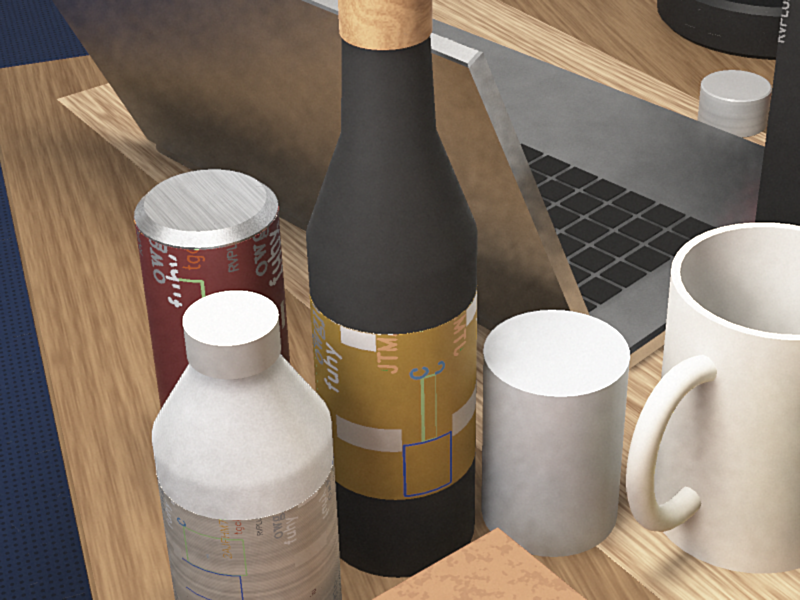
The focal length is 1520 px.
How far does the camera sit from the bottle located at 395,303?
Answer: around 20.2 inches
Is the mug located at 727,404 more distant from the camera than 40 inches? Reply YES or NO.
Answer: NO
I want to know how far the cylinder located at 553,430 is from the camera.
Answer: around 22.0 inches
Depth of point 272,559 from the viewer?
Answer: around 19.7 inches
Need depth of point 154,201 from the camera.
Answer: around 22.1 inches
Tell me how far into the scene point 51,281 sits, measured from the camera.
Answer: around 30.0 inches
